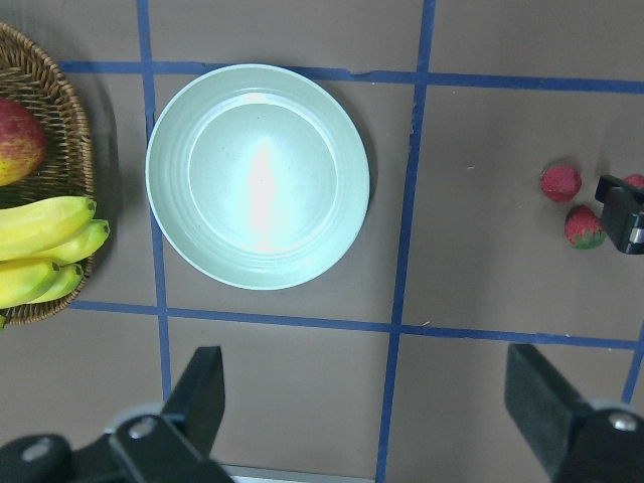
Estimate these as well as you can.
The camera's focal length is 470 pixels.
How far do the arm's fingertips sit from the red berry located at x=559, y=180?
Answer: approximately 30.8 cm
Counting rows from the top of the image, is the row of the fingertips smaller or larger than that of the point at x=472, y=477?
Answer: smaller
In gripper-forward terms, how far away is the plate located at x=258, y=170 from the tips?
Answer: approximately 28.4 cm
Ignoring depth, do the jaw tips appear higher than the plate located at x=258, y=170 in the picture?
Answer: no
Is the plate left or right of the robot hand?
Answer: left
